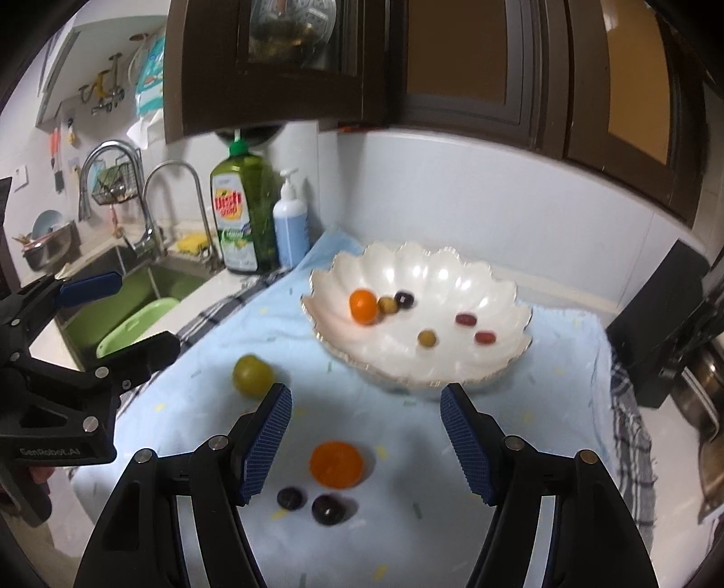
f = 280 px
| more remote of the green basin at pixel (135, 326) and the blue pump bottle at pixel (290, 222) | green basin |
| more remote of the small orange fruit at pixel (363, 306) and the green plum at pixel (253, 375) | small orange fruit |
| more remote of the white scalloped bowl at pixel (452, 276) and the light blue towel at pixel (407, 533) | white scalloped bowl |
| more remote of the green dish soap bottle at pixel (241, 212) and the spot at (566, 192) | green dish soap bottle at pixel (241, 212) |
| more remote of the spot at (419, 489) and the spot at (285, 310) | spot at (285, 310) |
| more remote of the spot at (458, 241) and the spot at (221, 404) | spot at (458, 241) |
| the spot at (452, 180) distance from lens (meters) | 0.38 |
| the spot at (510, 324) depth (meters) | 0.32 |
